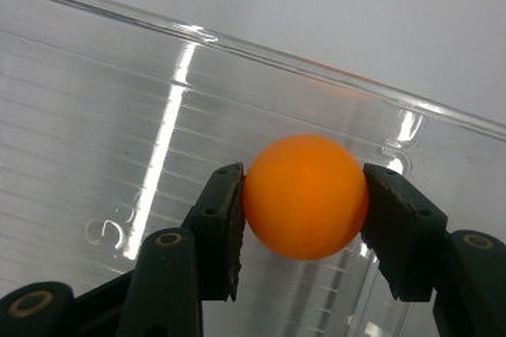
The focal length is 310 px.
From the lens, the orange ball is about 8 cm away.
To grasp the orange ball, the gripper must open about 4 cm.
